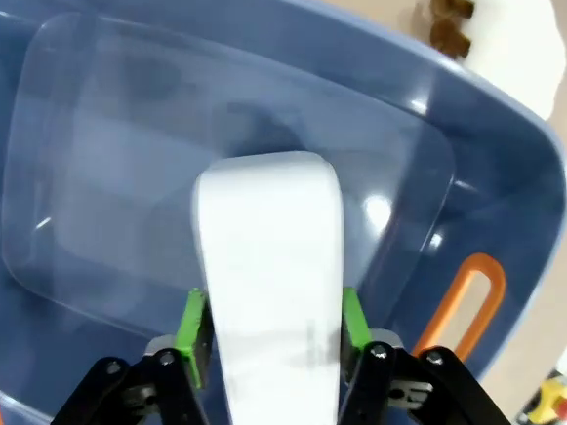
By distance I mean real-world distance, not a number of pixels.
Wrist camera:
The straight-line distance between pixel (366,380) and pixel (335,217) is 2in.
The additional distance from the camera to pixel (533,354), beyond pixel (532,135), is 6in.
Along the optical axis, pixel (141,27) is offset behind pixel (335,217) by 2in.
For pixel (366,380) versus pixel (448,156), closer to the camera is pixel (366,380).
